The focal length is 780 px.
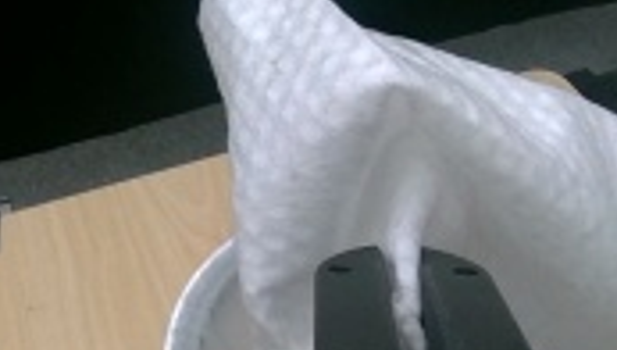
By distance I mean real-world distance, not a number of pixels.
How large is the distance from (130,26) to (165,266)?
81.2 cm

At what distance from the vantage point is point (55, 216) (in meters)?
0.601

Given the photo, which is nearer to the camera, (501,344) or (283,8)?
(501,344)

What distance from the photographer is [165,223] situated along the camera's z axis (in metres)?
0.592

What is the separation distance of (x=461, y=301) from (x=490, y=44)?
1.644m

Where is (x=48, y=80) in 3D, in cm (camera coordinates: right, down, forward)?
(-43.0, -15.4, 130.8)

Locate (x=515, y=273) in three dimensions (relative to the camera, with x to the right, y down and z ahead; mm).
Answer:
(43, 20, 159)

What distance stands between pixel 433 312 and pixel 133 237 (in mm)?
513

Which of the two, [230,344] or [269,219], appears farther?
[230,344]

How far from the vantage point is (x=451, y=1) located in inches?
59.72

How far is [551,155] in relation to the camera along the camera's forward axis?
151 millimetres

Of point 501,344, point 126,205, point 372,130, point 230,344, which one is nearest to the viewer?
point 501,344

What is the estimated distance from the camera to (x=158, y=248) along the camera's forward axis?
1.886 feet

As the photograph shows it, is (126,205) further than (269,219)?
Yes

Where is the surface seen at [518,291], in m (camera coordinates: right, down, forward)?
(0.044, 0.024, 0.160)

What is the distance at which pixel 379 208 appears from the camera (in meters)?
0.138

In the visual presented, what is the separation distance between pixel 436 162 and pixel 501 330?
57 millimetres

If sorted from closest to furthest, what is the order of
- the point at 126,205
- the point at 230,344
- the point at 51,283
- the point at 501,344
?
1. the point at 501,344
2. the point at 230,344
3. the point at 51,283
4. the point at 126,205

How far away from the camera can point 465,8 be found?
1545 millimetres

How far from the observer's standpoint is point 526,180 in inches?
5.71

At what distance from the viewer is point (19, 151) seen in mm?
1386

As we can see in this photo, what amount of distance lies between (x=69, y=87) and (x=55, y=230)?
2.604ft
